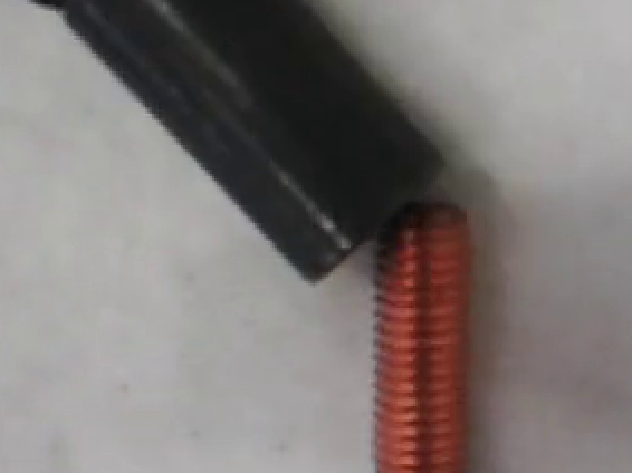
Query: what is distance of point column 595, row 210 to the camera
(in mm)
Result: It's about 105 mm away.
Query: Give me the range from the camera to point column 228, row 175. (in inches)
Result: 3.8 in, roughly.
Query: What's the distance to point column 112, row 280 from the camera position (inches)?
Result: Close to 4.8 in.
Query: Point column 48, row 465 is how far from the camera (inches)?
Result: Looks like 5.1 in.
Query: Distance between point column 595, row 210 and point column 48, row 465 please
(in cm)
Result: About 6.9 cm apart.
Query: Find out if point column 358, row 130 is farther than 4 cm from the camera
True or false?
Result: true
